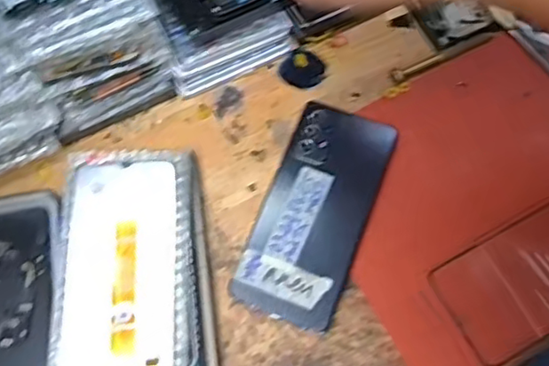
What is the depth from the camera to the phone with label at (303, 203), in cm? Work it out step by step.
Edges: (355, 114), (276, 317)
Real span across the view ≈ 15.9 cm
Span in the image = √((355 - 276)² + (317 - 114)²) = 218 px
Focal length ≈ 620 px
Depth = focal length × real span / span in the image = 620 × 15.9 / 218 = 45.2 cm
